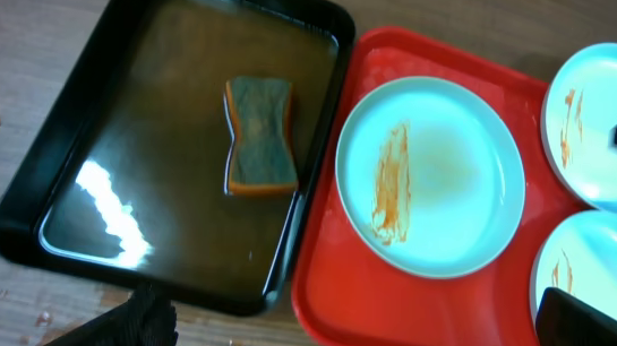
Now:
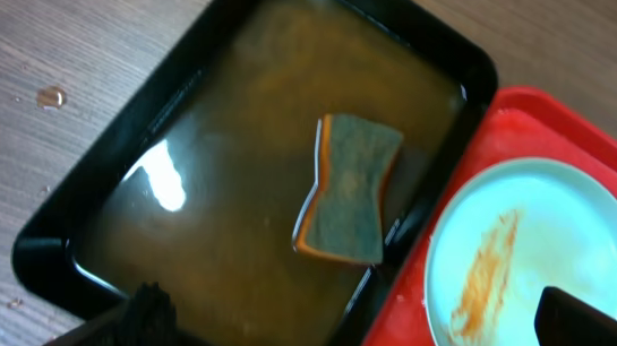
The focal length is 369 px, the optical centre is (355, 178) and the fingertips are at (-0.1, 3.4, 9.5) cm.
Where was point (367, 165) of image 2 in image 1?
[267, 110]
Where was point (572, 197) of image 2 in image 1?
[444, 102]
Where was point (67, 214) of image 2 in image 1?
[27, 207]
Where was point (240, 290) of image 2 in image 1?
[192, 236]
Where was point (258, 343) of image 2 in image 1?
[218, 272]
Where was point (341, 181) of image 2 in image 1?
[248, 127]
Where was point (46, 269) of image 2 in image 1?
[23, 247]
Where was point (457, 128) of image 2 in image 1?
[336, 68]
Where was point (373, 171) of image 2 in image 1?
[273, 115]
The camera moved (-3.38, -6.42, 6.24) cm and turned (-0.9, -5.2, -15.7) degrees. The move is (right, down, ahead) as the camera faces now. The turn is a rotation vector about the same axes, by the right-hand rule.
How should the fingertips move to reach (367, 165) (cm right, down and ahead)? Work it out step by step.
Same point in image 1: (267, 110)
Lens distortion: small
With the camera's turn undone = (267, 110) rotated by (0.9, 5.2, 15.7) degrees = (323, 89)
Shift in y = 89 - 165 = -76 px
Pixels from centre = 89 - 178 = -89 px
Depth = (focal length * move down - pixels from centre * move ahead) / shift = (369 * (-6.42) - (-89) * 6.24) / (-76) = (-2368.98 - (-555.36)) / (-76) = -1813.62 / (-76) = 23.9 cm
Right of the camera = (x - centre x) * depth / focal length = (367 - 355) * 23.9 / 369 = 0.8 cm
Down from the camera = (y - centre y) * depth / focal length = (165 - 178) * 23.9 / 369 = -0.8 cm
Offset = (right, down, depth) - fingertips = (0.8, -0.8, 23.9) - (-0.1, 3.4, 9.5) = (0.9, -4.2, 14.4) cm
Between the fingers? no
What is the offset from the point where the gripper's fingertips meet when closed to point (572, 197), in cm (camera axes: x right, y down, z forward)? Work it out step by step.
Same point in image 1: (444, 102)
Lens distortion: small
With the camera's turn undone = (444, 102) rotated by (0.9, 5.2, 15.7) degrees = (499, 126)
Shift in x = 499 - 572 = -73 px
Pixels from centre = 499 - 355 = 144 px
Depth = (focal length * move right - pixels from centre * move ahead) / shift = (369 * (-3.38) - 144 * 6.24) / (-73) = (-1247.22 - 898.56) / (-73) = -2145.78 / (-73) = 29.4 cm
Right of the camera ~ 17.4 cm
Down from the camera ~ 1.5 cm
Offset = (right, down, depth) - fingertips = (17.4, 1.5, 29.4) - (-0.1, 3.4, 9.5) = (17.5, -1.9, 19.9) cm
Between the fingers? no
